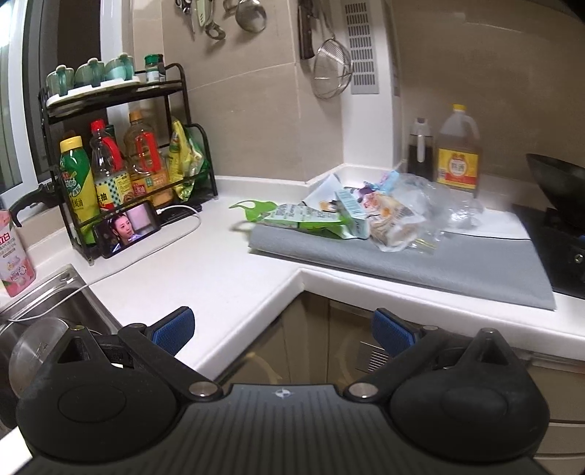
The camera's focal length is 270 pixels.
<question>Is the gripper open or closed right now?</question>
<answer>It is open.</answer>
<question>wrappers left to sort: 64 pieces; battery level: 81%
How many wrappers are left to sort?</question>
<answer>There are 64 pieces left to sort.</answer>
<question>what depth is the point at (126, 228) at
I need it in millimetres. No need to be exact.</question>
<answer>about 536 mm</answer>
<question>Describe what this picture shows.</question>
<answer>A kitchen with a curved counter, a black rack of bottles and cups, a pile of wrappers and plastic bags on a mat, and a dark two-fingered gripper in the foreground.</answer>
<question>Report the depth value at the printed pouch at (393, 227). I need it in millimetres. No need to be exact.</question>
<answer>about 412 mm</answer>
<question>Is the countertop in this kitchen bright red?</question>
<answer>No, it's white.</answer>
<question>the green snack wrapper at (300, 217) further than 700 mm from cam
(Y/N)</question>
<answer>N</answer>
<question>Of the cooking wine jug at (459, 154) and the point at (390, 319), which has the smaller depth?</question>
<answer>the point at (390, 319)</answer>
